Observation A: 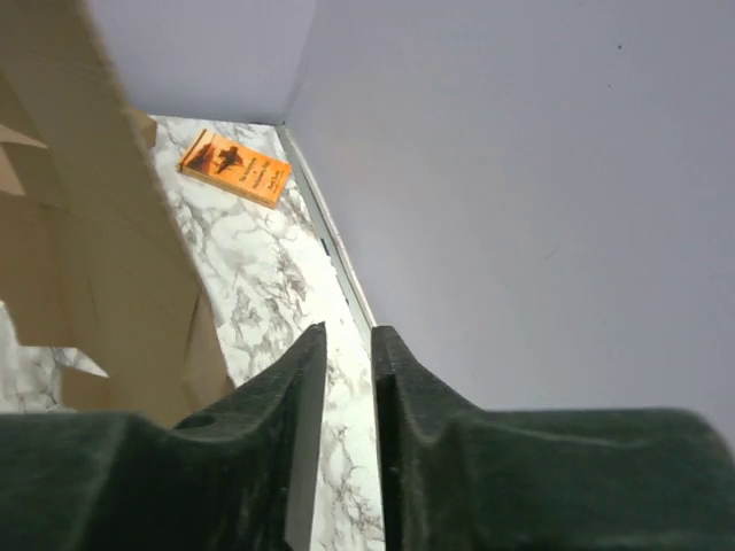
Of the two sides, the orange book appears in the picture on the left.
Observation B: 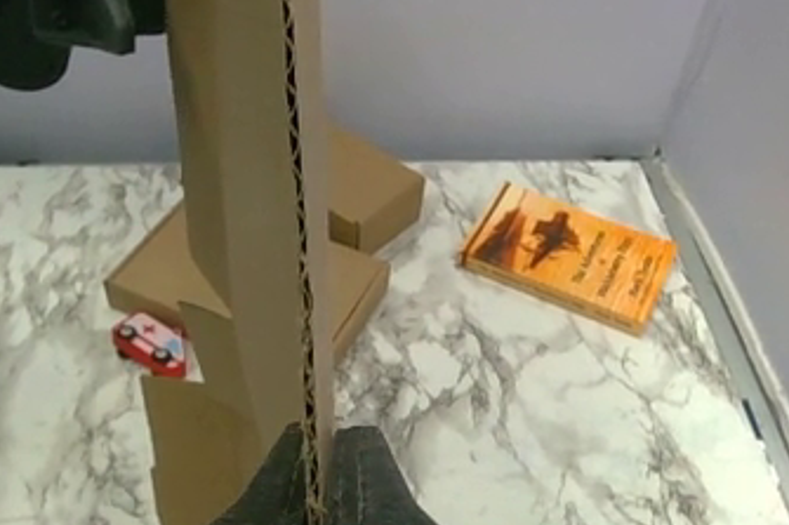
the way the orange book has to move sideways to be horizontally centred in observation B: left.
